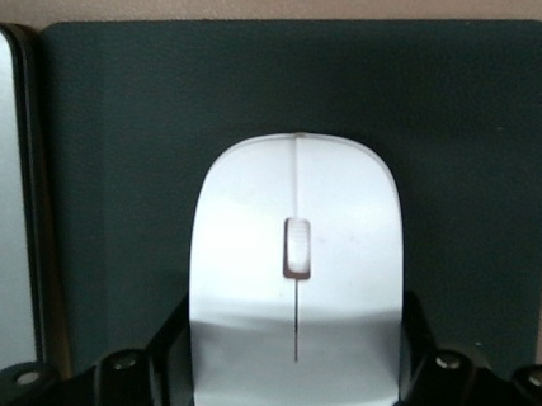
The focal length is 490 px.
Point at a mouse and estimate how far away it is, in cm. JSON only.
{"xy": [297, 249], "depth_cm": 12.8}
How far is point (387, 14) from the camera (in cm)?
14.7
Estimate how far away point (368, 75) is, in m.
0.151
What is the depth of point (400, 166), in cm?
15.6
